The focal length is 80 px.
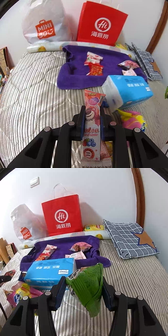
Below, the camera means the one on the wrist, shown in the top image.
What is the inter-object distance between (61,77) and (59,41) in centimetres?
24.2

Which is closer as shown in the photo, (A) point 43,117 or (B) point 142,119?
(B) point 142,119

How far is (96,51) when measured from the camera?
0.367 metres

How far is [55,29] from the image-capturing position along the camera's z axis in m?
0.282

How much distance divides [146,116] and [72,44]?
0.417 metres

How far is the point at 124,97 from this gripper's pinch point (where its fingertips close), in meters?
0.083

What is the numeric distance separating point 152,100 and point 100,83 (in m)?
0.256

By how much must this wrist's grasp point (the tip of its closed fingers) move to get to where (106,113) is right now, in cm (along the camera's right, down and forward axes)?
(4.4, 3.4, 5.8)

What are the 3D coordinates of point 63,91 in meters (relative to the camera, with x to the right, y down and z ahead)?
(-0.057, 0.020, 0.213)

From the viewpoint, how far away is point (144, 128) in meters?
0.105

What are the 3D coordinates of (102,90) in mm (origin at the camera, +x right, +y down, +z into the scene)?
(56, 19, 233)

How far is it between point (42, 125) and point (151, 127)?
0.318 metres

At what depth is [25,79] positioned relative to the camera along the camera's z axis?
0.216m

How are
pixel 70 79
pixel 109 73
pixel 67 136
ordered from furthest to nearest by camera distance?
pixel 109 73, pixel 70 79, pixel 67 136

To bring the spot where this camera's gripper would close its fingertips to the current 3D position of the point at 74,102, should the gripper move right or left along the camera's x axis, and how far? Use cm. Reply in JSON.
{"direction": "left", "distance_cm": 3.9}

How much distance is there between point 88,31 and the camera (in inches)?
13.87

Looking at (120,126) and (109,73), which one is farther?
(109,73)

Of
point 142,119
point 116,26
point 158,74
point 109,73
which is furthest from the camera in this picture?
point 158,74

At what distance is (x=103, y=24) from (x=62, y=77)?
0.347 m

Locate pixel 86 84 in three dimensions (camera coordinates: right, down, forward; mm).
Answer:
(7, 1, 218)

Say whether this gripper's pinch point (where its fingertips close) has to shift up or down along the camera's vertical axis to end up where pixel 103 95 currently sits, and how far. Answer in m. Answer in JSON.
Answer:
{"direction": "up", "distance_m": 0.022}

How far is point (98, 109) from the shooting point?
0.106 m

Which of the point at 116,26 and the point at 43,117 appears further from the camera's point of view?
the point at 116,26

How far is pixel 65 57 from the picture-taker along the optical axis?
32.5cm

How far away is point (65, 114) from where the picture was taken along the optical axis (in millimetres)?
171

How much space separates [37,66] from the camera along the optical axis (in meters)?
0.265

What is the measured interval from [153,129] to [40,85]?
39.7 centimetres
